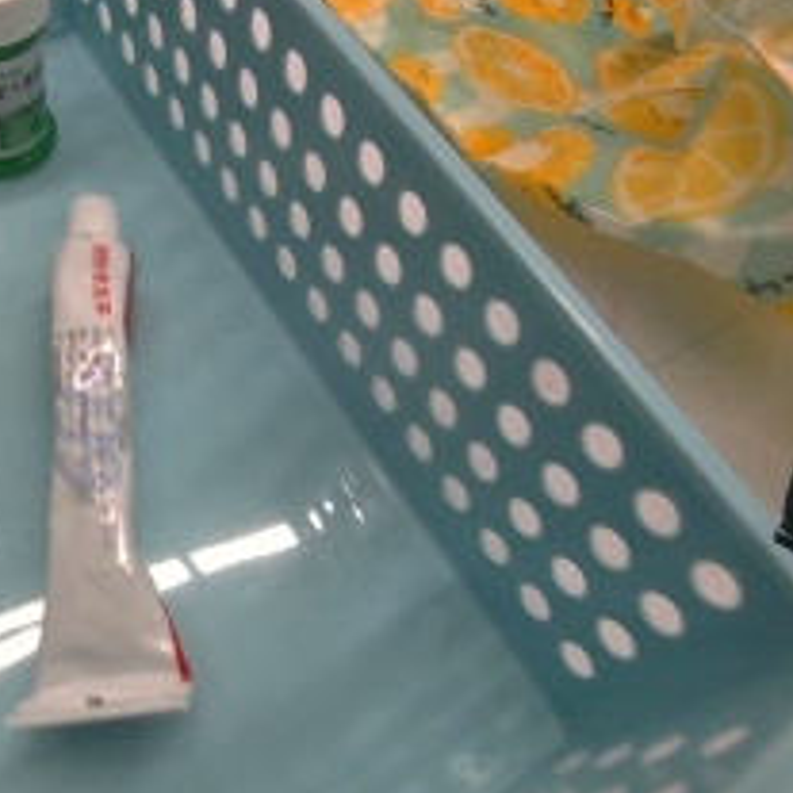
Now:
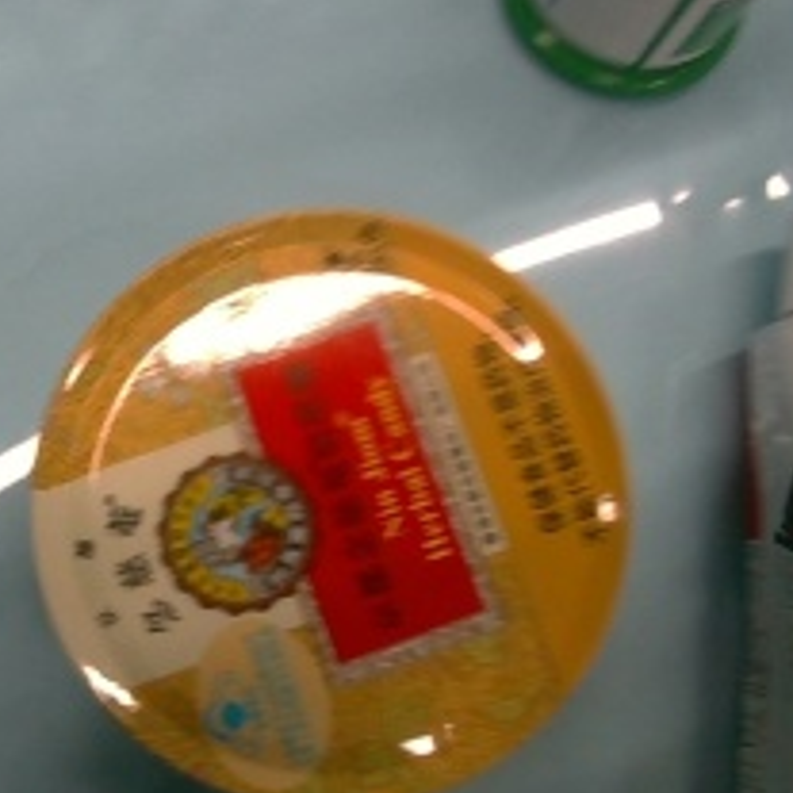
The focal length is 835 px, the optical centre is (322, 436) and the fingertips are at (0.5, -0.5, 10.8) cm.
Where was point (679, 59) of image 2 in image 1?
[8, 153]
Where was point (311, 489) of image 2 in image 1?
out of view
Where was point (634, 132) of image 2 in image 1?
out of view
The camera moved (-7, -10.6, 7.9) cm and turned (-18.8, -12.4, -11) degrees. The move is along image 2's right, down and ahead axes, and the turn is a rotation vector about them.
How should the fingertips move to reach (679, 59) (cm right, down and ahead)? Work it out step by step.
Match in image 1: (8, 153)
Lens distortion: small
Without the rotation = (8, 153) rotated by (18.8, 12.4, 11) degrees = (256, -226)
Shift in x = 256 - 679 = -423 px
Pixels from centre = 256 - 322 = -66 px
Depth = (focal length × move right - pixels from centre × move ahead) / shift = (835 × (-7) - (-66) × 7.9) / (-423) = (-5845 - (-521.4)) / (-423) = -5323.6 / (-423) = 12.6 cm
Right of the camera ≈ 5.5 cm
Down from the camera ≈ -5.8 cm
From the fingertips = (right, down, depth) - fingertips = (5.5, -5.8, 12.6) - (0.5, -0.5, 10.8) = (5.0, -5.3, 1.8) cm
If I closed now, would that point be between the fingertips? no
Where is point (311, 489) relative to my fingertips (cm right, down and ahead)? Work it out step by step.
Match in image 1: out of view, so can't triangulate
Estimated depth ≈ 9.7 cm
Right of the camera = (x - centre x) × depth / focal length = (311 - 322) × 9.7 / 835 = -0.1 cm
Down from the camera = (y - centre y) × depth / focal length = (489 - 436) × 9.7 / 835 = 0.6 cm
From the fingertips = (right, down, depth) - fingertips = (-0.1, 0.6, 9.7) - (0.5, -0.5, 10.8) = (-0.6, 1.1, -1.1) cm
If I closed now, would that point be between the fingertips? yes
